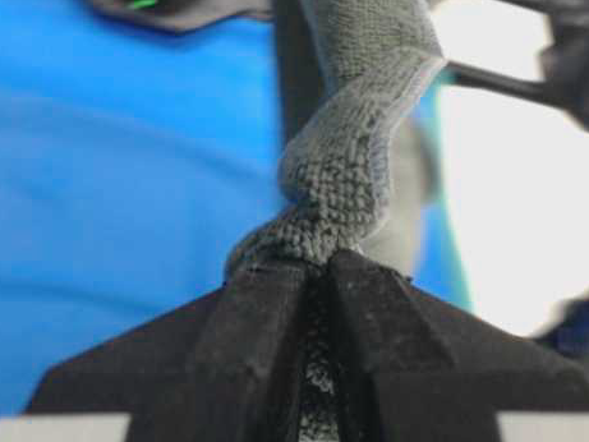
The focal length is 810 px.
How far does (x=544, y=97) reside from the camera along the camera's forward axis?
3.309ft

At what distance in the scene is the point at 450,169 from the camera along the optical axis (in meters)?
0.874

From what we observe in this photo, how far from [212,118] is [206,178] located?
3.08 inches

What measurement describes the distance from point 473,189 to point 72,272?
0.437 meters

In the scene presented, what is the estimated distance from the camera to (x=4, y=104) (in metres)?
0.715

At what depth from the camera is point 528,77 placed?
3.303ft

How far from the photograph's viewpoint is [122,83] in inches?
30.61

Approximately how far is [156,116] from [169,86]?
4.5 centimetres

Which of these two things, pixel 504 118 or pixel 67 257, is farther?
pixel 504 118

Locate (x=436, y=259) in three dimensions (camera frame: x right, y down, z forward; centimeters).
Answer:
(13.8, 3.8, 78.8)

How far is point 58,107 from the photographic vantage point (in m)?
0.734

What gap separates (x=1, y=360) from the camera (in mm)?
578

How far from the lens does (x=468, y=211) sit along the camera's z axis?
0.845 metres

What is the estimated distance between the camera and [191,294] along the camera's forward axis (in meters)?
0.661

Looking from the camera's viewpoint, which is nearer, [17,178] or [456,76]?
[17,178]

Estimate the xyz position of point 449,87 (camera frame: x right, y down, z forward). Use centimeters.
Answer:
(18.2, -15.7, 95.9)

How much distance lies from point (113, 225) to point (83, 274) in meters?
0.055

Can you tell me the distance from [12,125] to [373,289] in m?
0.650

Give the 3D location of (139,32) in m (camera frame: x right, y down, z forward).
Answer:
(-0.156, -0.190, 0.826)

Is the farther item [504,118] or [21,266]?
[504,118]

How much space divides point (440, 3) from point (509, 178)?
0.272 m
